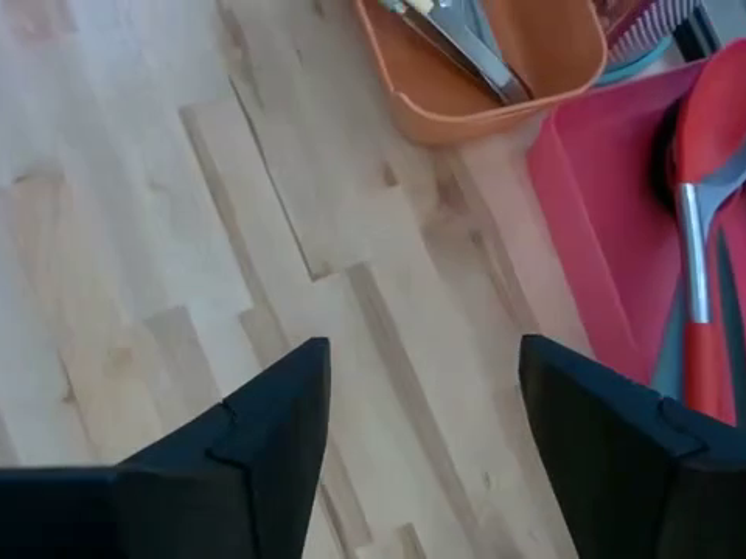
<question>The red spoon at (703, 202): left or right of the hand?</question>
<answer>Right, that's it.</answer>
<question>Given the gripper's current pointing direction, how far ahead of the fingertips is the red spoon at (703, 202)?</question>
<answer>26 centimeters forward.</answer>
